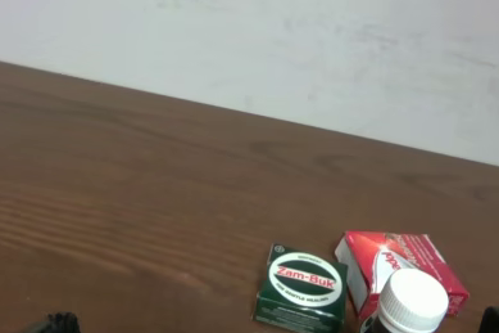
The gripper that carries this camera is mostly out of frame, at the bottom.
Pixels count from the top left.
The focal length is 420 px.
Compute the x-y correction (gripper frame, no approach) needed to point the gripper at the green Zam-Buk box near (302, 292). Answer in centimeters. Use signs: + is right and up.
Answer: +2.4, -12.7
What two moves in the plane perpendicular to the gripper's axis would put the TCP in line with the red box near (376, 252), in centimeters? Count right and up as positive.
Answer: +8.6, -12.5
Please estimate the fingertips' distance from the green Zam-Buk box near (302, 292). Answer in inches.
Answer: 8.2
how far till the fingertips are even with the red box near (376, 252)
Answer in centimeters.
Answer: 20.6
